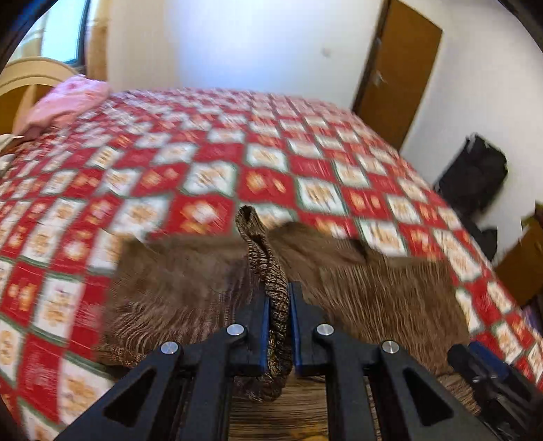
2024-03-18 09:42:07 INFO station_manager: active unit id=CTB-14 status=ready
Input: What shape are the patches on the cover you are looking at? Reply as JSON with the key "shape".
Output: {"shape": "square"}
Input: Give me the range from the camera to the sweater at pixel (379, 291).
Output: Relative to the camera, the sweater at pixel (379, 291) sits at a depth of 22.3 cm.
Input: Say how far the sweater at pixel (379, 291) is from the surface at (417, 201).
Output: The distance of the sweater at pixel (379, 291) from the surface at (417, 201) is about 34.6 cm.
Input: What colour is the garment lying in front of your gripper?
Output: The garment is brown.
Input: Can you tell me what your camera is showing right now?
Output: My dark gripper is reaching over a brown garment that lies on a patterned patchwork cover, with pale walls and a brown panel in the background.
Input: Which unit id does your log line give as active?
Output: The active unit id is CTB-14.
